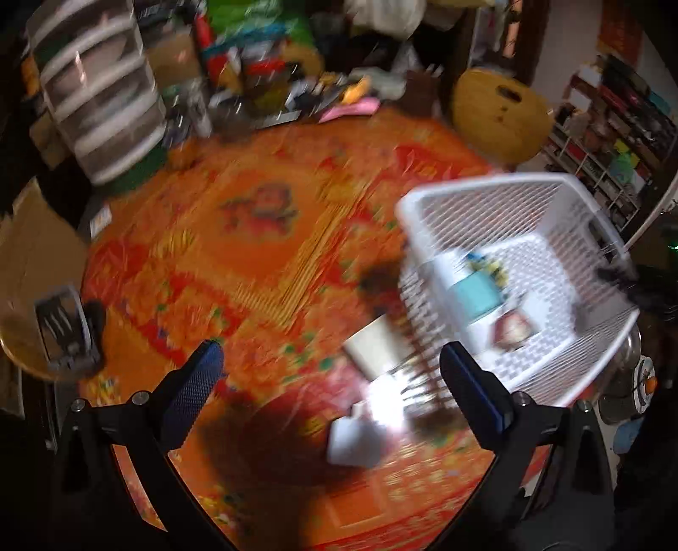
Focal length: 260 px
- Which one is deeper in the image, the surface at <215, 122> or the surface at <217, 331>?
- That's the surface at <215, 122>.
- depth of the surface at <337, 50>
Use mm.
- Roughly 835 millimeters.
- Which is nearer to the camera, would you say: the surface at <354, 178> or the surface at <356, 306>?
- Pretty sure it's the surface at <356, 306>.
